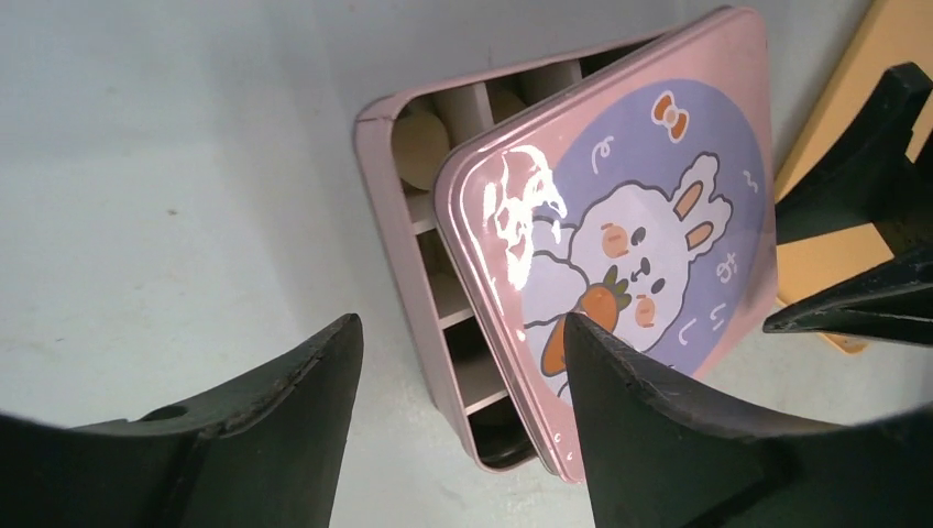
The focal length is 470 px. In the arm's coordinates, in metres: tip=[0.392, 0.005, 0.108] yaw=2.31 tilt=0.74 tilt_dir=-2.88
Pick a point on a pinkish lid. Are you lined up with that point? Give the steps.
Pinkish lid: pixel (604, 202)
Where the gripper would land if it went straight down: (389, 259)
Gap right in the image ~ 0.076 m
Gap up in the image ~ 0.030 m
Image right, in the arm's axes = (cos(yaw), sin(yaw)) = (cos(2.31), sin(2.31)) = (-0.674, 0.739)
Image up, in the arm's axes = (-sin(yaw), cos(yaw)) = (-0.739, -0.674)
Move = gap right * image right + gap up * image up = 0.076 * (-0.674, 0.739) + 0.030 * (-0.739, -0.674) = (-0.073, 0.036) m
Goal = tip + move = (0.392, 0.005) + (-0.073, 0.036) = (0.319, 0.041) m
Length of the move = sqrt((-0.073)**2 + 0.036**2) = 0.081 m
Lined up (within 0.02 m)? 0.081 >= 0.02, so no
